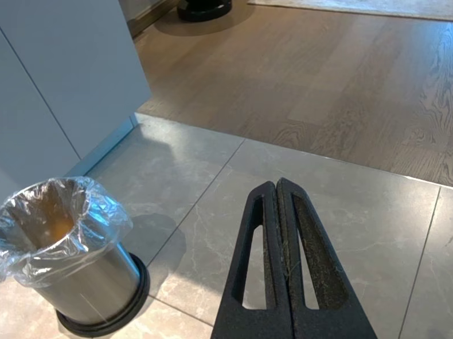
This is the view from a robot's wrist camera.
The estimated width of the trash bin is 23 cm.
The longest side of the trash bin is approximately 36 cm.
